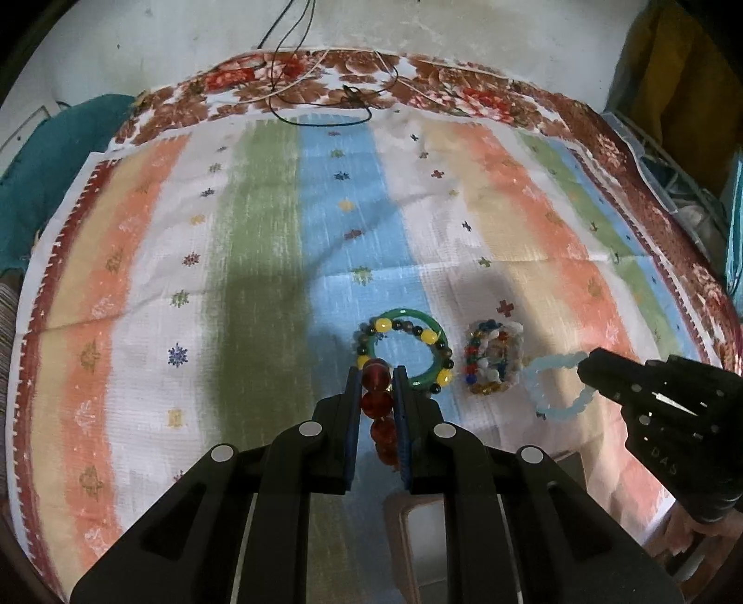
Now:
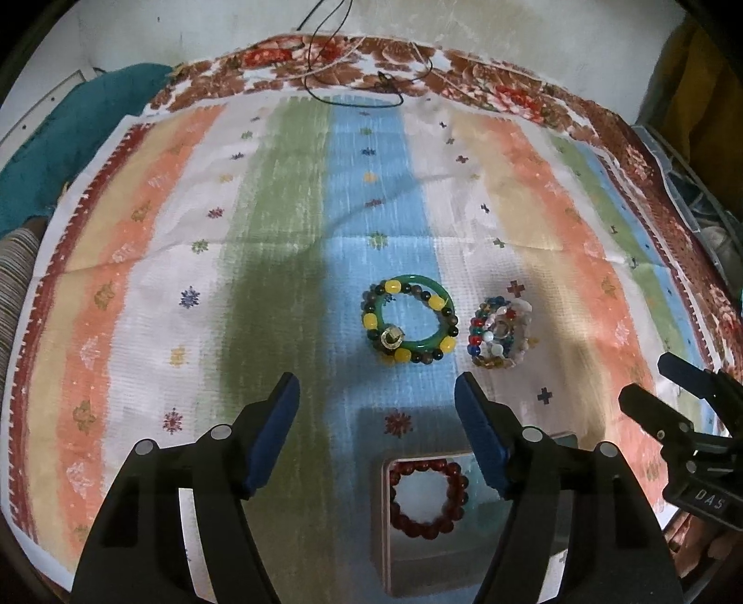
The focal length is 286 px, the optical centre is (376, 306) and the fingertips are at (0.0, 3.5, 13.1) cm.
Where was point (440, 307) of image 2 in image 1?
[434, 341]
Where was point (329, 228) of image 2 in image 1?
[311, 268]
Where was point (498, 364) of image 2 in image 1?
[496, 388]
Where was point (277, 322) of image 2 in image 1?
[270, 376]
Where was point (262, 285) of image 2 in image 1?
[249, 337]
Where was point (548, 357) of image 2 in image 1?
[542, 374]
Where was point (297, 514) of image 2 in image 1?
[320, 557]
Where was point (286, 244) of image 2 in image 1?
[268, 290]
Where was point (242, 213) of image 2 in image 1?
[219, 258]
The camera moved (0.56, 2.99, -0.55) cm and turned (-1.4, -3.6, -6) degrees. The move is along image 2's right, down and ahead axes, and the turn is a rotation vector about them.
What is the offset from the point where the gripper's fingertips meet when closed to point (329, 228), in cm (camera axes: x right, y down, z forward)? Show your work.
Match in image 1: (311, 268)
Lens distortion: small
Without the rotation = (311, 268) rotated by (1.4, 3.6, 6) degrees = (334, 256)
Shift in y = 256 - 228 = 28 px
Pixels from centre = 256 - 306 = -50 px
Depth = (focal length * move down - pixels from centre * move ahead) / shift = (286 * 2.99 - (-50) * (-0.55)) / 28 = (855.14 - 27.5) / 28 = 827.64 / 28 = 29.6 cm
Right of the camera ≈ -5.0 cm
Down from the camera ≈ -8.3 cm
From the fingertips = (right, down, depth) - fingertips = (-5.0, -8.3, 29.6) - (0.0, 3.5, 13.1) = (-5.0, -11.8, 16.5) cm
Would the fingertips close on that exact spot? no
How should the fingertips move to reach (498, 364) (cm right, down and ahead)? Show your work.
Match in image 1: (496, 388)
Lens distortion: too large to triangulate
Depth ≈ 24.0 cm
Right of the camera ≈ 11.1 cm
Down from the camera ≈ 5.2 cm
From the fingertips = (right, down, depth) - fingertips = (11.1, 5.2, 24.0) - (0.0, 3.5, 13.1) = (11.1, 1.7, 10.9) cm
Would the fingertips close on that exact spot? no
